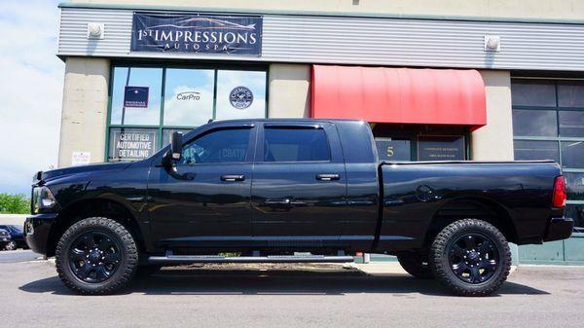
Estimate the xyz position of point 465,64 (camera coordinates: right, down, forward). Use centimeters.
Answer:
(407, -233, 1166)

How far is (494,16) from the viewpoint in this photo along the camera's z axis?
12.0 meters

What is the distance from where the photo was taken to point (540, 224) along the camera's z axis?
5.93 metres

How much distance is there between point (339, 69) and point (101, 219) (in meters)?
7.02

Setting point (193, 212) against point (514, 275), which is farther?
point (514, 275)

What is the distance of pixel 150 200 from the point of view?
575cm

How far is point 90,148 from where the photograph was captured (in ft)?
36.8

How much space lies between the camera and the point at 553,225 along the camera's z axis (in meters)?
5.92

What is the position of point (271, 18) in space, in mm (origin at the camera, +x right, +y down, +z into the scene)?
(-489, -3410, 11617)

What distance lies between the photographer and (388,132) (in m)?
11.6

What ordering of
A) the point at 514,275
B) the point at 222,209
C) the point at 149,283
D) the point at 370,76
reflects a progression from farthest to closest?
the point at 370,76, the point at 514,275, the point at 149,283, the point at 222,209

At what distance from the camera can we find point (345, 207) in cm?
575

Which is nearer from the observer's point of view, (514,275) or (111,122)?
(514,275)

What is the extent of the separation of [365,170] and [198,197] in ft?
6.47

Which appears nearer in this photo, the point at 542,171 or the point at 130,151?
the point at 542,171

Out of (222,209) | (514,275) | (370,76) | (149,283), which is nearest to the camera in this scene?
(222,209)

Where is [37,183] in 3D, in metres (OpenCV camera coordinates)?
(-3.07, 0.24, 6.01)

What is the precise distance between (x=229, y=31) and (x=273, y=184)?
6.78 m

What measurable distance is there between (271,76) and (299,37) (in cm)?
111

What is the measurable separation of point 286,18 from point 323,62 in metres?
1.37

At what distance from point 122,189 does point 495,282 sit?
4472 millimetres

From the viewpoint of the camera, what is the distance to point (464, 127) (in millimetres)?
11445

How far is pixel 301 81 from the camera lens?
38.1ft
